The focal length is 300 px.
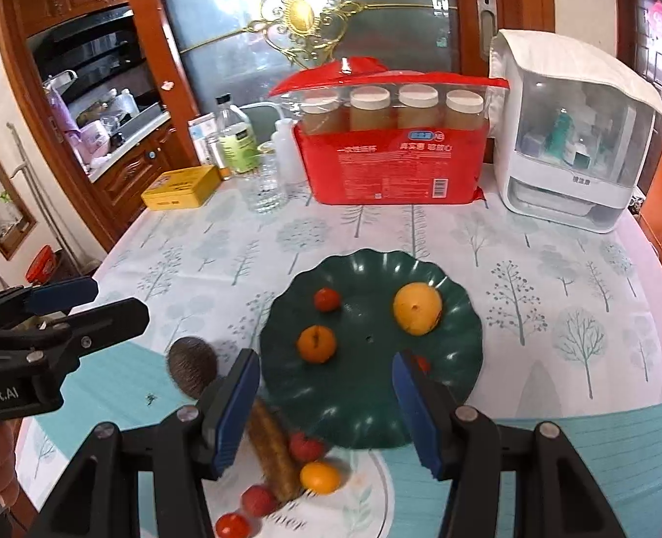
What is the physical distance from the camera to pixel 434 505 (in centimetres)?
19.9

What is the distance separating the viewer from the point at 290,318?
35.1cm

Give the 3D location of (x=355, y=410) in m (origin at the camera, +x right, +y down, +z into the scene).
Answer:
(0.025, 0.141, 0.274)

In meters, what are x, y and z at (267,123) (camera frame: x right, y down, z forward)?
(-0.134, -0.310, 0.574)

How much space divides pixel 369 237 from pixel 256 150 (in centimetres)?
33.1

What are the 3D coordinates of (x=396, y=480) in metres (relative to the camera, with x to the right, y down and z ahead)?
(0.063, 0.197, 0.224)

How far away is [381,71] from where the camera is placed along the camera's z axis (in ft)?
1.111

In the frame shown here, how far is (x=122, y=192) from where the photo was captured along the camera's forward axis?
122.1 cm

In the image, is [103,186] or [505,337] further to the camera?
[103,186]

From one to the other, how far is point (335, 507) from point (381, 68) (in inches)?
20.25

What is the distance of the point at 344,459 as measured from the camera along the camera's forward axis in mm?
247

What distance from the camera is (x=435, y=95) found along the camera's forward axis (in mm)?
335

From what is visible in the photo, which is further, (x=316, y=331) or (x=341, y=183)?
(x=341, y=183)

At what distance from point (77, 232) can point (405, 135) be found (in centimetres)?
159.9

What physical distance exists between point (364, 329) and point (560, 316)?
0.260 m

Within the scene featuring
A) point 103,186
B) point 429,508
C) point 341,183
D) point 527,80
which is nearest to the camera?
point 429,508

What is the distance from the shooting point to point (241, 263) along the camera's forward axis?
449mm

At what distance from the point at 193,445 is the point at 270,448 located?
209 millimetres

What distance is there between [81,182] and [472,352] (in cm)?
145.0

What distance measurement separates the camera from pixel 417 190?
0.453m

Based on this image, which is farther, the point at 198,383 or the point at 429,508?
the point at 198,383

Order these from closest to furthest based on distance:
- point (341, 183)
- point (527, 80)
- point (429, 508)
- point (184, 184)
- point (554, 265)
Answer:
point (429, 508) → point (527, 80) → point (554, 265) → point (341, 183) → point (184, 184)

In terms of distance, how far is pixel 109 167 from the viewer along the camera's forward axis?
1099mm
